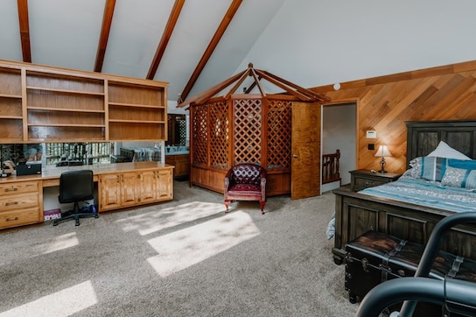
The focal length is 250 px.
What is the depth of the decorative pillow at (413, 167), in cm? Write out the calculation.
Edges: (418, 157), (418, 178)
Physical size ≈ 32.4 cm
Size in pixels = 178 − 157 = 21 px
Distance = focal length × physical size ÷ size in pixels = 250 × 32.4 ÷ 21 = 385.7 cm
